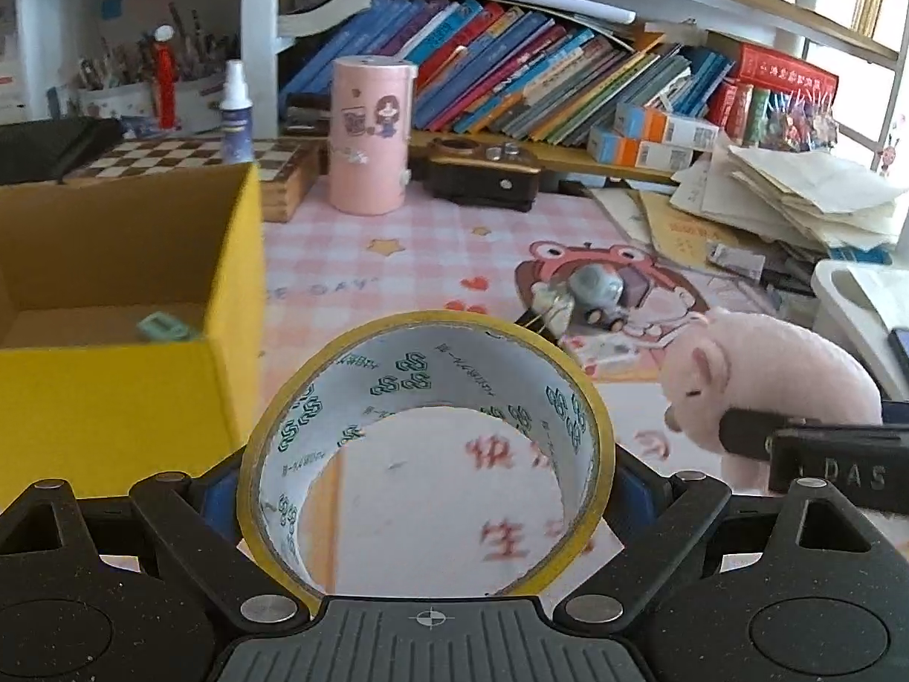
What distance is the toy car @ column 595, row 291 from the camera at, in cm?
41 cm

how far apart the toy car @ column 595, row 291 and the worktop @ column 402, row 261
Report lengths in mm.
179 mm

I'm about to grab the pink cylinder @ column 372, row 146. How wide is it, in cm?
8 cm

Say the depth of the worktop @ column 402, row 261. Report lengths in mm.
503 mm

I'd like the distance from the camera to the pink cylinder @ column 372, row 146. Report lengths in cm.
54 cm

